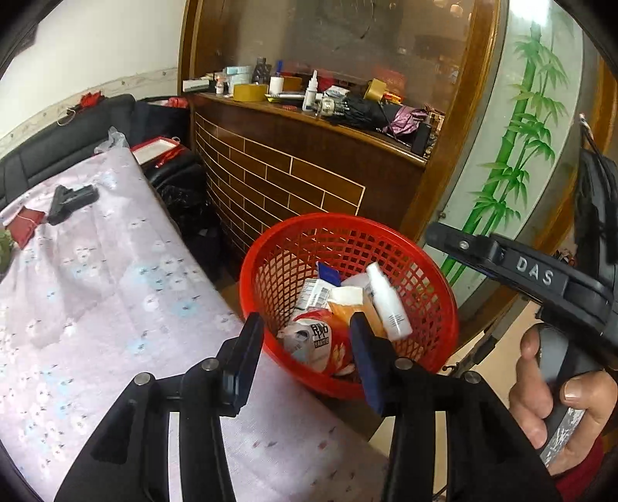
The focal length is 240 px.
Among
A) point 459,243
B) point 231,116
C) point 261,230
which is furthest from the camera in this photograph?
point 261,230

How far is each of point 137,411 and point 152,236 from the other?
0.255 meters

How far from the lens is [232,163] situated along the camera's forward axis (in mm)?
741

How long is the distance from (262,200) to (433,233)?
63.1 centimetres

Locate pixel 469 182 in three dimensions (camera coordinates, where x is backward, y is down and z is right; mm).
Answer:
(-436, -171, 371)

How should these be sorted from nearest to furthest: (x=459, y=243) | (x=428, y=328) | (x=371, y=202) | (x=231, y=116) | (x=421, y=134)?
(x=459, y=243) < (x=428, y=328) < (x=421, y=134) < (x=371, y=202) < (x=231, y=116)

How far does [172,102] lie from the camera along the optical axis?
88.7cm

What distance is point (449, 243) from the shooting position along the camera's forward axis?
0.451 ft

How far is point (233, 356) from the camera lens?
0.084 m

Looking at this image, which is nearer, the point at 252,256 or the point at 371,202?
the point at 252,256

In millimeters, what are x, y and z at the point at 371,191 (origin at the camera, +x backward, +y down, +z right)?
(-484, -141, 137)

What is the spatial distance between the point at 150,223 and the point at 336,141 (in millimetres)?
393

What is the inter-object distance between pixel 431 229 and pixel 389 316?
12.8 centimetres

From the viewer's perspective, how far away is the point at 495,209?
16.22 inches

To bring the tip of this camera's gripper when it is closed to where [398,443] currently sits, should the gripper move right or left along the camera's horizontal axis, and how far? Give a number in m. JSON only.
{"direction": "right", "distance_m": 0.024}

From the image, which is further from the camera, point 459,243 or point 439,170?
point 439,170

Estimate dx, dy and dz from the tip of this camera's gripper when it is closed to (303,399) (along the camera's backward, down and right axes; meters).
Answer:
(-0.031, 0.076, -0.003)

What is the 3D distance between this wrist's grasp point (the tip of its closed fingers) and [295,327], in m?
0.066

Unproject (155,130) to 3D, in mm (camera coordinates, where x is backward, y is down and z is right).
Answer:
(-888, -638, -770)

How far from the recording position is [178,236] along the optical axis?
10.50 inches

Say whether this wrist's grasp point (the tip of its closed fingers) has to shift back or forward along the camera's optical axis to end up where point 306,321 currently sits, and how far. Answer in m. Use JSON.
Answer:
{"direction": "forward", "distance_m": 0.070}

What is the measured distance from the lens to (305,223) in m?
0.262

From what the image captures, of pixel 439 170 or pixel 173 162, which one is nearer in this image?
pixel 439 170

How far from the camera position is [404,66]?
15.58 inches

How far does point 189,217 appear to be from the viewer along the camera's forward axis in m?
0.863

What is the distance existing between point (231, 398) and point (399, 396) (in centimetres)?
5.6

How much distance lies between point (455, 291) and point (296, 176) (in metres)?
0.536
